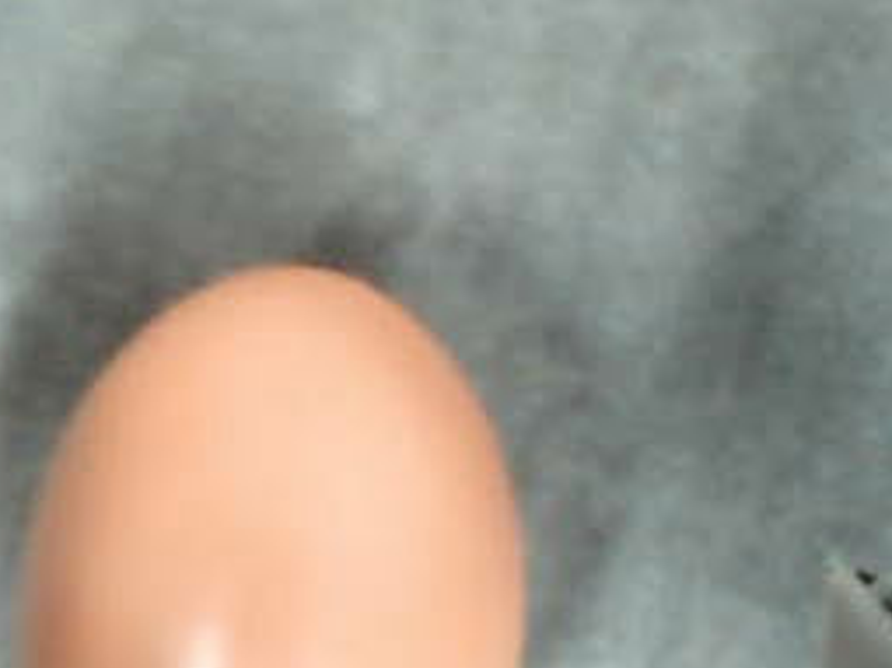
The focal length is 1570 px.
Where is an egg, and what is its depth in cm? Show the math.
Location: (274, 624)
Edges: (22, 624), (526, 624)
Size in pixels = 526 - 22 = 504 px
Actual size ≈ 4.2 cm
Distance from the camera = focal length × actual size / size in pixels = 1570 × 4.2 / 504 = 13.1 cm
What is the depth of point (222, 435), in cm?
12.3
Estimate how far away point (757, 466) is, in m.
0.154
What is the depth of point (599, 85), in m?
0.156
